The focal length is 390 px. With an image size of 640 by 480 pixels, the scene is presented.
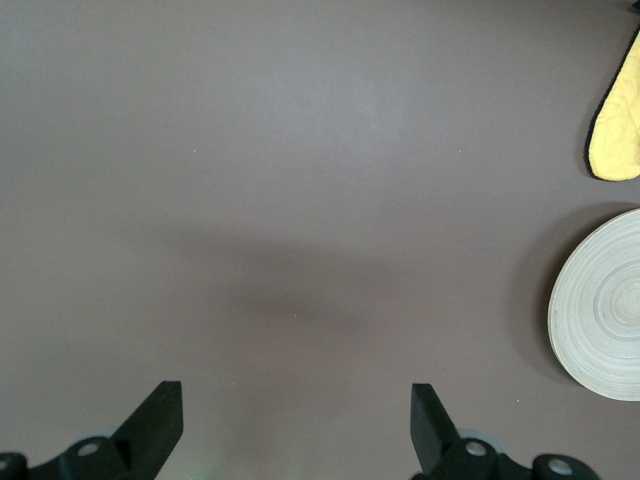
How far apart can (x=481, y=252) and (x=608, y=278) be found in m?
0.191

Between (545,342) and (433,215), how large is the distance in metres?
0.276

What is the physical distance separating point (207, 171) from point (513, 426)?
0.628 meters

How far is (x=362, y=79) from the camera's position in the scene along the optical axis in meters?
0.522

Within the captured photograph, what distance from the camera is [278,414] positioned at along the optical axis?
0.619 metres

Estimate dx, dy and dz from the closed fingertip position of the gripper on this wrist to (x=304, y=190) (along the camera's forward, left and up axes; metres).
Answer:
(0.385, 0.016, 0.138)

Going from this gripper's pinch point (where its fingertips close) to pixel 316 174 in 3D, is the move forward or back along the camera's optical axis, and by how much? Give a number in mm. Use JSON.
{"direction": "forward", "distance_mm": 381}

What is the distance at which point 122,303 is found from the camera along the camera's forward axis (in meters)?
0.579

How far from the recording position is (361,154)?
0.542 m

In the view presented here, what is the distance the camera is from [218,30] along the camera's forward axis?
0.507 m

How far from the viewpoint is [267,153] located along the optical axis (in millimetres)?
538

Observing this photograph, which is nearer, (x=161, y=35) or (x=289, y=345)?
(x=161, y=35)

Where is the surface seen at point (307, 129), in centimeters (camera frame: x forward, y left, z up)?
(53.4, 2.2, 15.8)

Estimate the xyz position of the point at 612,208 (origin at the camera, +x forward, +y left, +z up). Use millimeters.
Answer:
(563, -424, 53)

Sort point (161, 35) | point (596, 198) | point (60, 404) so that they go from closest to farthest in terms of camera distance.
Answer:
1. point (161, 35)
2. point (596, 198)
3. point (60, 404)

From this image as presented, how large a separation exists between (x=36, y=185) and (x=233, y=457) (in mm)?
513

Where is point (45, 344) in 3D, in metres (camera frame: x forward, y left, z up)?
(0.589, 0.426, -0.154)

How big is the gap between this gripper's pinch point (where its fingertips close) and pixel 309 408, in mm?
496

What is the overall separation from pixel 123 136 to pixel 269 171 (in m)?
0.206

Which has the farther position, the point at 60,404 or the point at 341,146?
the point at 60,404

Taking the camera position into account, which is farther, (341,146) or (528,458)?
(528,458)

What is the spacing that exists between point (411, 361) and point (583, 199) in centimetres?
34.9

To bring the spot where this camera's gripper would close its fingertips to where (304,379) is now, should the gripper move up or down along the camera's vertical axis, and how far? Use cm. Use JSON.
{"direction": "down", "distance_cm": 15.0}

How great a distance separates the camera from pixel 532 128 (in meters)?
0.539

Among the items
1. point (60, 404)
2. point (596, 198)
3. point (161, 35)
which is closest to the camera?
point (161, 35)

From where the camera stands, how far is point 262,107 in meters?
0.527

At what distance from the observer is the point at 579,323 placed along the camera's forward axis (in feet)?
1.893
